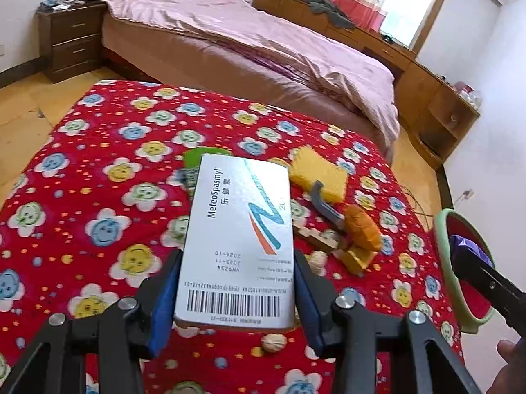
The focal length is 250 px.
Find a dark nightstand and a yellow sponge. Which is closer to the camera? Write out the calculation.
Dark nightstand: pixel (70, 33), depth ≈ 110.8 cm
Yellow sponge: pixel (309, 168), depth ≈ 31.8 cm
Compare the depths: 31.8 < 110.8
Answer: yellow sponge
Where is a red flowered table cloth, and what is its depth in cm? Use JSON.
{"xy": [95, 212], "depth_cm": 20.8}
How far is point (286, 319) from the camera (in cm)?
9.1
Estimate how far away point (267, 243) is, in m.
0.109
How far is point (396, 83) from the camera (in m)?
2.452
